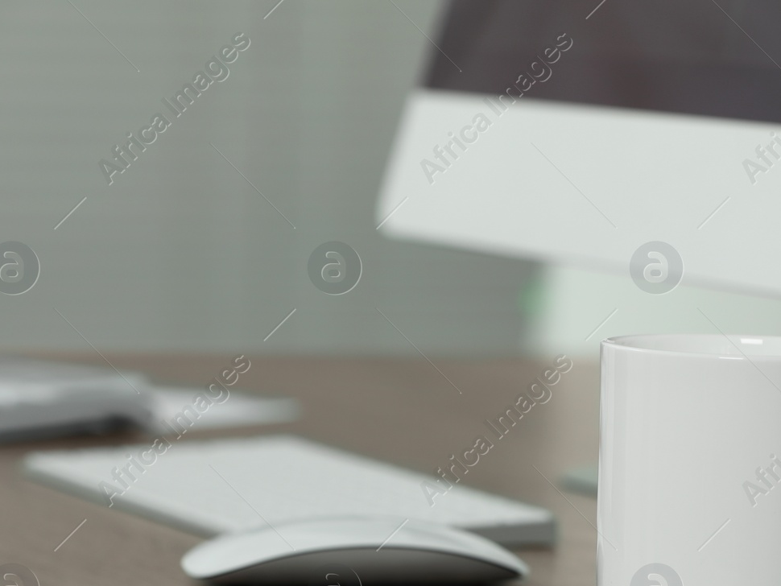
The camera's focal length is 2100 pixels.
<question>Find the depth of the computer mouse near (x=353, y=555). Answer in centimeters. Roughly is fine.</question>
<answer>65 cm.</answer>
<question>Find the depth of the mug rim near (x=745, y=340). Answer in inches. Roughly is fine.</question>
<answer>Around 24 in.</answer>
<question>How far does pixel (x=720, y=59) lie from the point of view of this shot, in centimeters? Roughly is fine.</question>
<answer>The camera is 82 cm from pixel (x=720, y=59).</answer>
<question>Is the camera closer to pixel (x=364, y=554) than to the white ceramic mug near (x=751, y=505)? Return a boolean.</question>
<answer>False</answer>
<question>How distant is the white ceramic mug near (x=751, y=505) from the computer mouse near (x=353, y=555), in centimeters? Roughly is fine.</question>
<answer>The distance is about 15 cm.</answer>
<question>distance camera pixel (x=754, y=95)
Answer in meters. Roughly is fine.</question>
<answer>It's about 0.80 m away.</answer>
